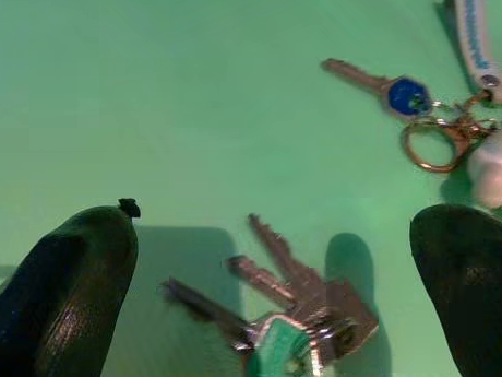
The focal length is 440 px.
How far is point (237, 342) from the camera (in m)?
0.136
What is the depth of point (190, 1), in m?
0.221
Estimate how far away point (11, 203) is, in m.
0.155
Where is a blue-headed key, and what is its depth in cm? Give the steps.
Pixel: (405, 97)
Endpoints: (327, 59), (430, 110)
Apparent span = sqrt((430 - 327)^2 + (110 - 59)^2) = 115 px
Physical span: about 5.1 cm
Distance from the camera = focal length * physical span / apparent span = 440 * 5.1 / 115 = 19.5 cm
